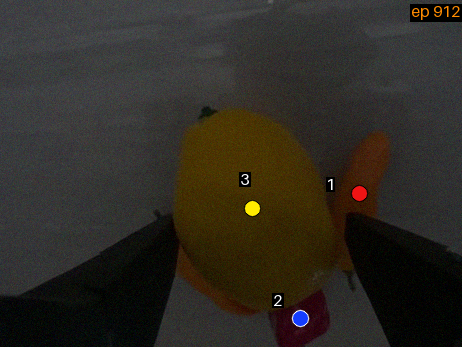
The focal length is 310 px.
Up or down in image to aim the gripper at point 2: down
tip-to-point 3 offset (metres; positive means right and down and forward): [-0.004, -0.016, -0.015]
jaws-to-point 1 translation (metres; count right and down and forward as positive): [+0.037, -0.010, +0.010]
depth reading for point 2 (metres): 0.121
